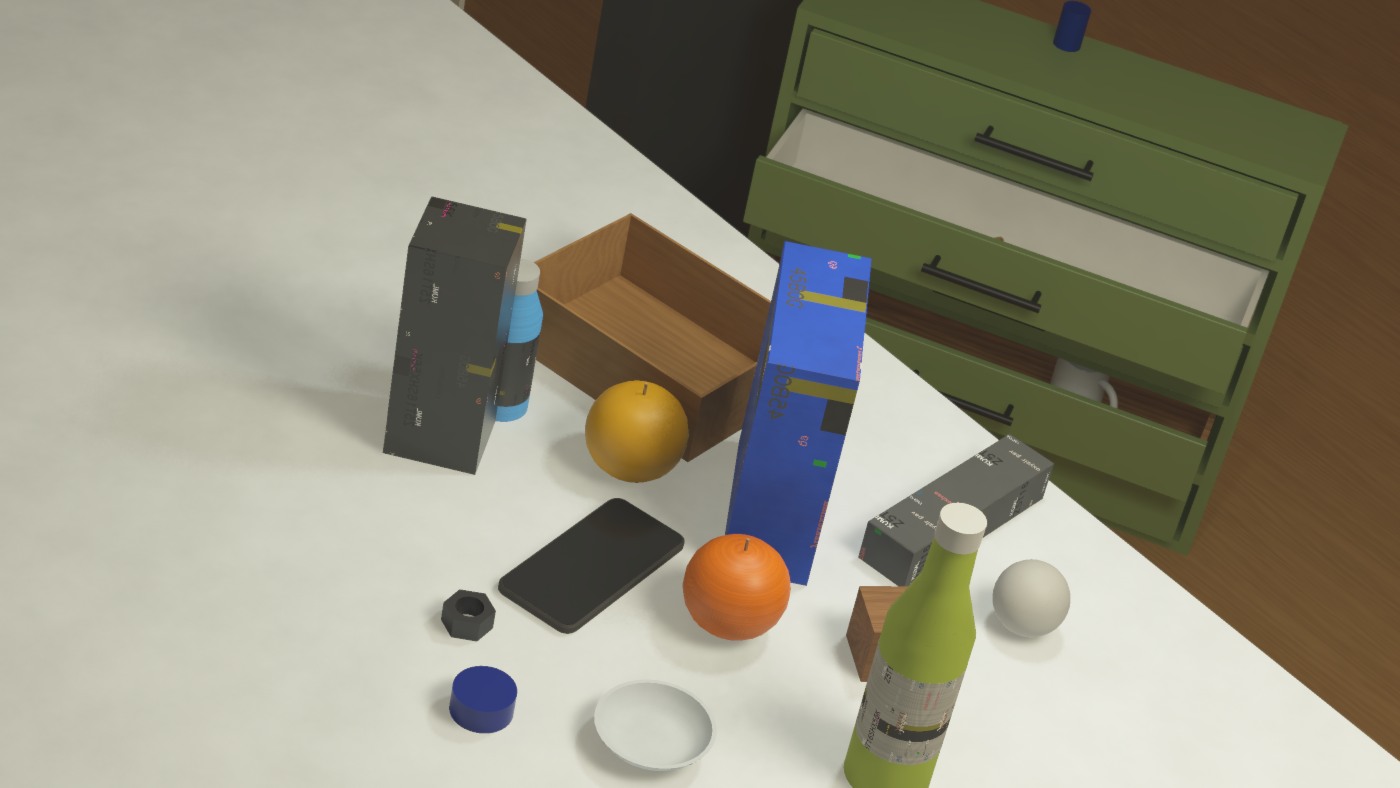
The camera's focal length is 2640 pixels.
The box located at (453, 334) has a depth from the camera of 190 centimetres.
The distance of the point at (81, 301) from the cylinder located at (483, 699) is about 53 centimetres.
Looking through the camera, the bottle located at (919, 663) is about 170 centimetres away.
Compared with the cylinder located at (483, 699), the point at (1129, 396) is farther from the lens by 166 centimetres.
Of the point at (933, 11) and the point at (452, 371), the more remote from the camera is the point at (933, 11).
